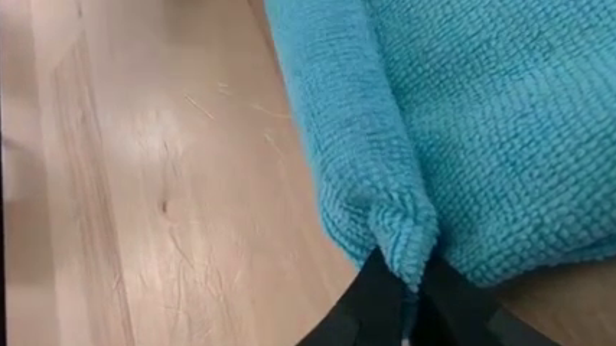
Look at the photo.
The distance from the camera to the spot at pixel (342, 170) is 99 millimeters.
Measured point to point, the spot at pixel (440, 15) and the spot at pixel (534, 335) are 78 millimeters apart.
The spot at pixel (534, 335) is at a depth of 59 millimeters.
